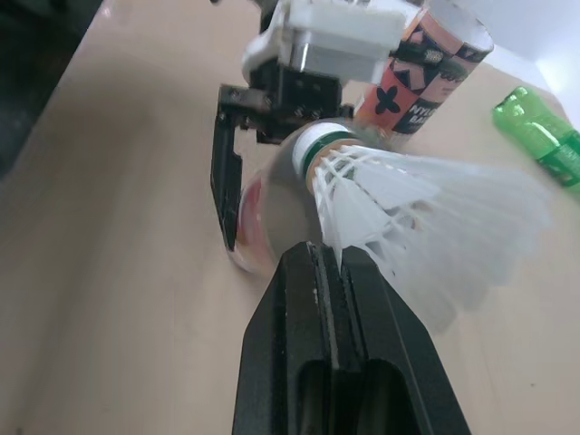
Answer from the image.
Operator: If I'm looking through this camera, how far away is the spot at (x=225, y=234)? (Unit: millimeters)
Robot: 207 millimeters
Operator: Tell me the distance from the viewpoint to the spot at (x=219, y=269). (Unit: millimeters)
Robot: 250 millimeters
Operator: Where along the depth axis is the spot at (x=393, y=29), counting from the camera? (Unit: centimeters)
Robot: 14.0 centimeters
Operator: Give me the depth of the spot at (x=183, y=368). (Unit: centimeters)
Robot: 20.8 centimeters
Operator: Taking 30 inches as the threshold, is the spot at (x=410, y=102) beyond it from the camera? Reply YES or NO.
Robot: NO
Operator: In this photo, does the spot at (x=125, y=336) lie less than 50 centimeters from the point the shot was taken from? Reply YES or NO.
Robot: YES
